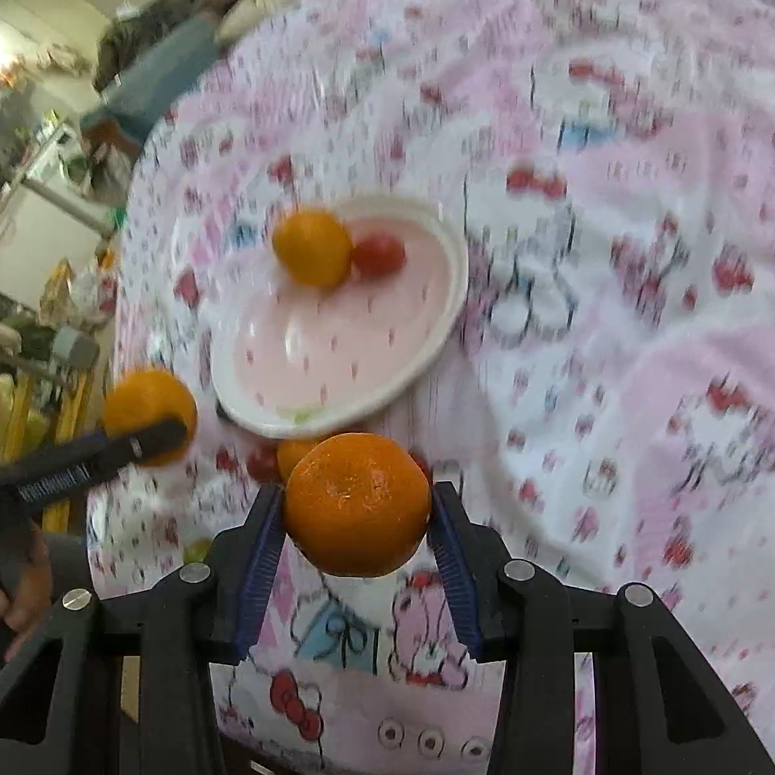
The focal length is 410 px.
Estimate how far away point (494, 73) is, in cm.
29.7
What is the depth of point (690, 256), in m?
0.168
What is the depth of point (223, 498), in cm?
28.3
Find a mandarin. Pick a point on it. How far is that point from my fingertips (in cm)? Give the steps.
Where the fingertips would meet: at (360, 504), depth ≈ 12.9 cm
Mandarin: at (357, 504), depth ≈ 10.1 cm
Forward = object depth - fingertip depth = 10.1 - 12.9 = -2.8 cm
Right of the fingertips ≈ -0.1 cm
Down from the fingertips ≈ -0.8 cm
Total distance = √(forward² + right² + down²) = √((-2.8)² + (-0.1)² + (-0.8)²) = 2.9 cm
